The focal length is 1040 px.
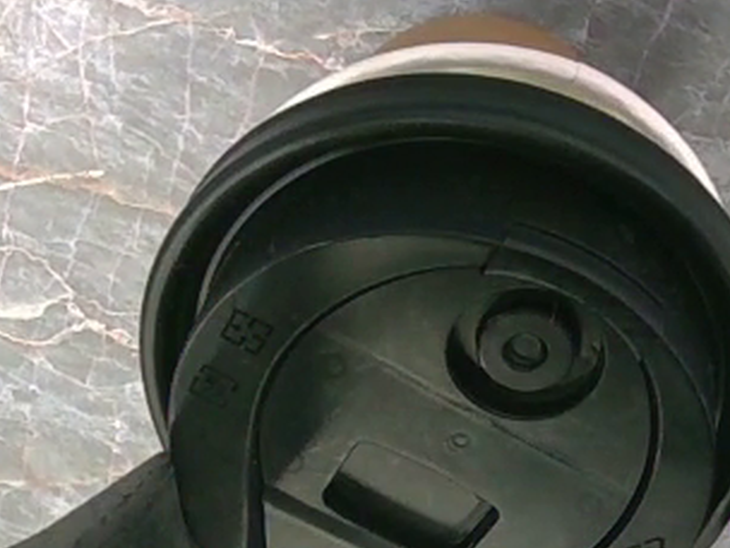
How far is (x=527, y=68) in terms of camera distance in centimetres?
13.3

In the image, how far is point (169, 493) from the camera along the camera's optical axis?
129 millimetres

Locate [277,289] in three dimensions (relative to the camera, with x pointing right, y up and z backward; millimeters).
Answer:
(-10, -2, -122)

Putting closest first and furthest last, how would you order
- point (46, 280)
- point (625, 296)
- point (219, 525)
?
point (625, 296), point (219, 525), point (46, 280)

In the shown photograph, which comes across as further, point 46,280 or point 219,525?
point 46,280

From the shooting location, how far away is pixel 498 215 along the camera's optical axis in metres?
0.116

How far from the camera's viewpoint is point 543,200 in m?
0.118

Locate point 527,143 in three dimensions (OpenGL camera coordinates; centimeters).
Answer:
(1.9, 1.5, -11.9)

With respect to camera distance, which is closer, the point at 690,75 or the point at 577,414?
the point at 577,414

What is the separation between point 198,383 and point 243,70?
134mm

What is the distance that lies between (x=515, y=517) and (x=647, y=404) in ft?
0.080

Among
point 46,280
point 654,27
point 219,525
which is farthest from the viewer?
point 46,280

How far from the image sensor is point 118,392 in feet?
0.956

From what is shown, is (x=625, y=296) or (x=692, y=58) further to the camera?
(x=692, y=58)

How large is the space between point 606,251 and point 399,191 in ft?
0.080

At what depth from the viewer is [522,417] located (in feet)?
0.411

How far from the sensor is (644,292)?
0.382 ft

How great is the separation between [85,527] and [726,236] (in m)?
0.081

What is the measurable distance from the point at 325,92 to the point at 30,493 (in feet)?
0.719

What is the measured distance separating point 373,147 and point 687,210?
38mm

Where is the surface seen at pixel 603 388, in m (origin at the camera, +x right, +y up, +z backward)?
(0.029, -0.014, -0.121)

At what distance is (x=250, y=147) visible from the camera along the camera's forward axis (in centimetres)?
13.0

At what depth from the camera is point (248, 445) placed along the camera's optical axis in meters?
0.134
